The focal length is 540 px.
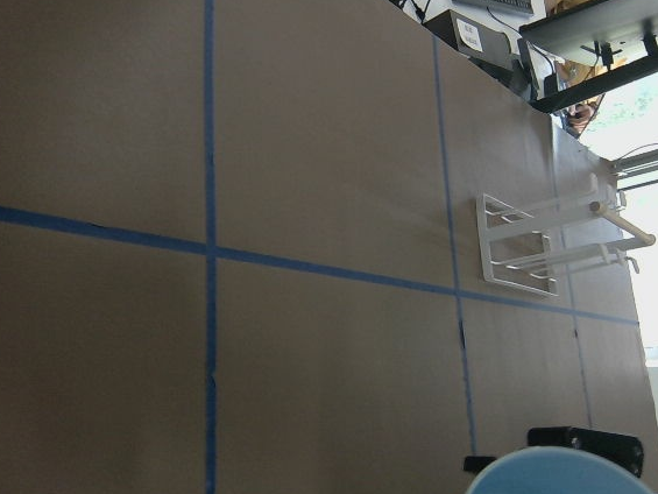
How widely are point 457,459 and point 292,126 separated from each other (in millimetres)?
440

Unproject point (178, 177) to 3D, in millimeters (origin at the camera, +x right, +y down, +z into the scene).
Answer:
(-126, -58, 453)

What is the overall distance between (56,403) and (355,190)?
380 millimetres

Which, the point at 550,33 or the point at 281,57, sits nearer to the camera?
the point at 281,57

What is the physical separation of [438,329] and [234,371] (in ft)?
1.044

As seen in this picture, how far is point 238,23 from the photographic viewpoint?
537mm

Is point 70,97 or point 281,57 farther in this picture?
point 281,57

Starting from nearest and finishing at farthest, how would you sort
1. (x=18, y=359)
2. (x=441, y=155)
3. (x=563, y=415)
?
(x=18, y=359)
(x=441, y=155)
(x=563, y=415)

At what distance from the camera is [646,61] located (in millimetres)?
1109

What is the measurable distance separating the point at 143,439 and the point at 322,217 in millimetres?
280

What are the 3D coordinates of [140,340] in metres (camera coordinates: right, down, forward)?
(-0.141, 0.070, 0.401)

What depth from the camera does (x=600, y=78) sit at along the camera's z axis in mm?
1170

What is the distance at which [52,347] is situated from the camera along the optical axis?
35.6 cm

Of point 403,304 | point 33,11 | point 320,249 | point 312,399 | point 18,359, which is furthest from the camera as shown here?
point 403,304

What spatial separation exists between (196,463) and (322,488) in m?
0.140

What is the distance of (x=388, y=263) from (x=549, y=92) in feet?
3.372

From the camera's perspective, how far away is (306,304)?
0.531m

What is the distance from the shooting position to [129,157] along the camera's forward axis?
1.391ft

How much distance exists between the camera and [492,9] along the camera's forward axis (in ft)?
4.227

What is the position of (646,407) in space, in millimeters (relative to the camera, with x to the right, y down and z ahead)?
(708, 357, 1215)

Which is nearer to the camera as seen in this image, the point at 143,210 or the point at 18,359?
the point at 18,359

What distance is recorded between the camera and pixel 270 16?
57.5cm

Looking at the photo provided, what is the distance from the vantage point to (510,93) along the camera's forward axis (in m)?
1.010
